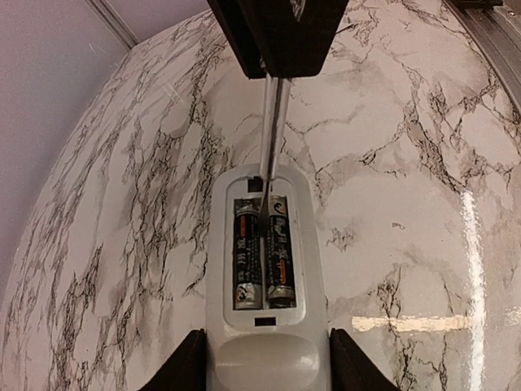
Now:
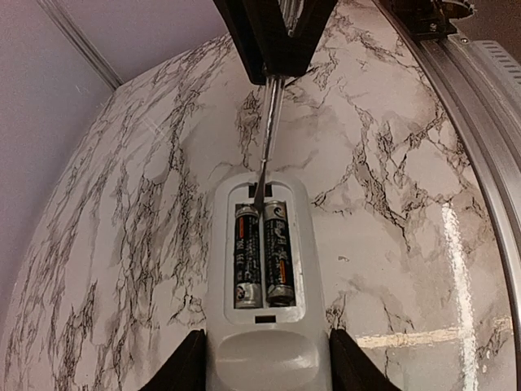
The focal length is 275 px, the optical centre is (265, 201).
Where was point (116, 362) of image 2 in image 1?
[120, 338]
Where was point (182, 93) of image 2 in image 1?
[205, 47]
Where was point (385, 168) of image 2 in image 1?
[440, 129]
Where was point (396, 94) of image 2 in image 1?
[445, 57]
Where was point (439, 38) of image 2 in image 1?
[484, 8]
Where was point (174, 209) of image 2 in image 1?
[195, 164]
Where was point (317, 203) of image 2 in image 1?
[365, 161]
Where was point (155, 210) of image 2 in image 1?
[173, 166]
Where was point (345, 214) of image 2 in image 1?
[399, 176]
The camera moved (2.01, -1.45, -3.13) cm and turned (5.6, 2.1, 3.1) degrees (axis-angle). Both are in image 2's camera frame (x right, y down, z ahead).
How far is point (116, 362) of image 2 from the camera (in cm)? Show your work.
Match in image 1: (120, 338)
Lens distortion: too large to triangulate
Depth by eye ≈ 20.2 cm
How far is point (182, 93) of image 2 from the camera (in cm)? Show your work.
Match in image 1: (205, 47)
Lens distortion: too large to triangulate
Depth by eye ≈ 43.4 cm
